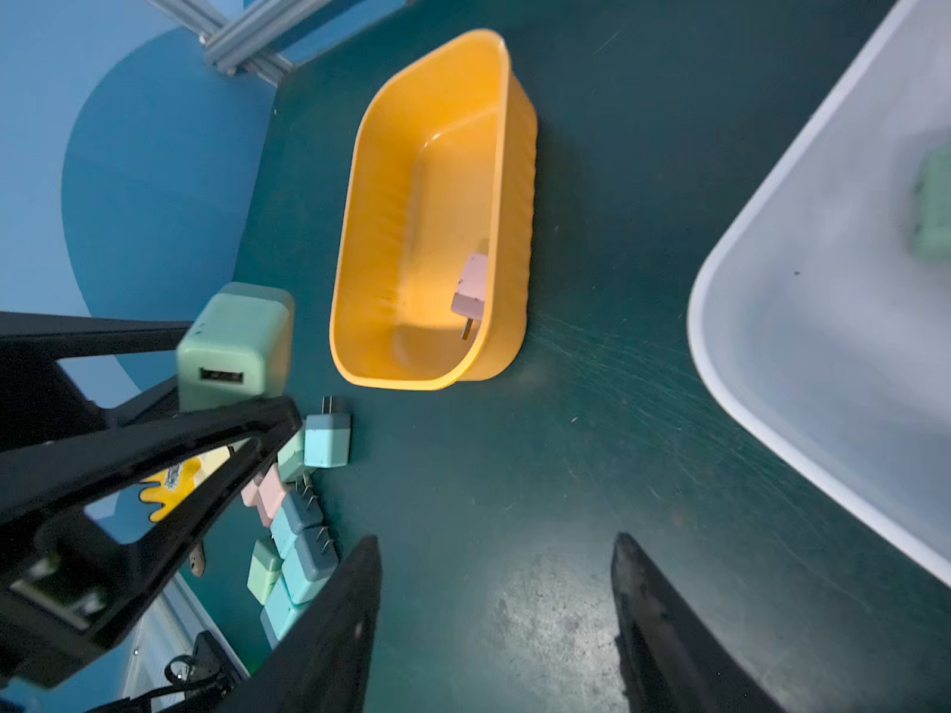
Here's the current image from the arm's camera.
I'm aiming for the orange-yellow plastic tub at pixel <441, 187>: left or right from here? Left
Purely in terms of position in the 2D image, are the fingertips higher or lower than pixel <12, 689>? Higher
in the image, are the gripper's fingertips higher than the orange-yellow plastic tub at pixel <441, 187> No
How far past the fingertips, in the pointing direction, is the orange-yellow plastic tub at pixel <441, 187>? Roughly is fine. 33 cm
